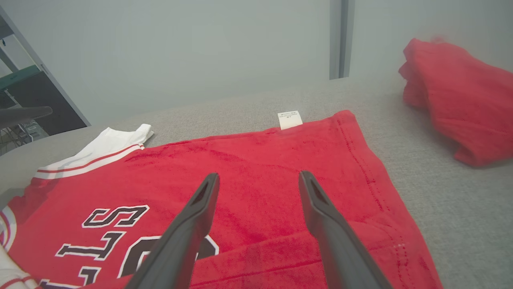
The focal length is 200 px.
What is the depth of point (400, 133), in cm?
20.7
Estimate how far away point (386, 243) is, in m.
0.12
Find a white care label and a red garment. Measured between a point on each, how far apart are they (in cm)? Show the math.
White care label: at (289, 117), depth ≈ 23.9 cm
Red garment: at (458, 87), depth ≈ 16.9 cm
Offset in the image plane ≈ 14.3 cm
Depth offset = 23.9 − 16.9 = 7.0 cm
Total distance = √(offset in the image plane² + depth offset²) = √(14.3² + 7.0²) = 15.9 cm
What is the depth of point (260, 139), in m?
0.23
